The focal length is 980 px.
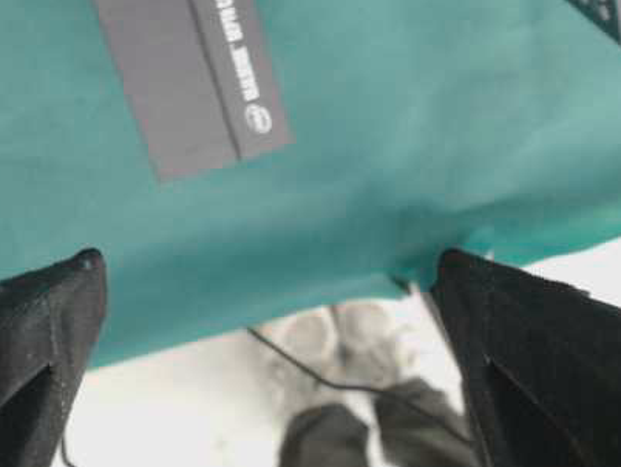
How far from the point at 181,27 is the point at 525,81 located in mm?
201

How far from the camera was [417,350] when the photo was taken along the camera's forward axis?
146.7cm

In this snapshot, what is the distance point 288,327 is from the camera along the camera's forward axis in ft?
4.82

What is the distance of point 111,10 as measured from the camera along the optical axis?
326 millimetres

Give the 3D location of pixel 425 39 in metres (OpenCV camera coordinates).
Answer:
(0.052, -0.088, 0.450)

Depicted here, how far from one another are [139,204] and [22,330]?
33.7cm

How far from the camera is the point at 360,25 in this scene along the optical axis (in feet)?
1.44

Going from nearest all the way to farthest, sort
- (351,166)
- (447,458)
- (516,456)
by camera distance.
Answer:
1. (516,456)
2. (351,166)
3. (447,458)

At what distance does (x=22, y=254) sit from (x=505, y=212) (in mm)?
240

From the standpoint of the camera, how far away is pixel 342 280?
498 millimetres

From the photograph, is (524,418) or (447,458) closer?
(524,418)

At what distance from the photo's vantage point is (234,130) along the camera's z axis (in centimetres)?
35.4

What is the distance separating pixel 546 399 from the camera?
0.384 ft

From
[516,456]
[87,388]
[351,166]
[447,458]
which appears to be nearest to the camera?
[516,456]

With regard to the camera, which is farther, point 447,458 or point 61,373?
point 447,458

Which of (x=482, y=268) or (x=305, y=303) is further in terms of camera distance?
(x=305, y=303)

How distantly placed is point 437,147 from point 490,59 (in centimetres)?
4.8

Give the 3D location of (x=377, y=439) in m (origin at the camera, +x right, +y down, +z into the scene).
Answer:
(0.097, 0.299, 1.433)

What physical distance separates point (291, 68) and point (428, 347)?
1.07 metres

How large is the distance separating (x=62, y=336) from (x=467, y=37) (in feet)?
1.13

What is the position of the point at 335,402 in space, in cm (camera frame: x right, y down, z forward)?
(3.7, 24.9, 145.2)

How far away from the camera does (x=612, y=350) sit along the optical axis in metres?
0.11

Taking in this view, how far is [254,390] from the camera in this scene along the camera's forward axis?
1502mm
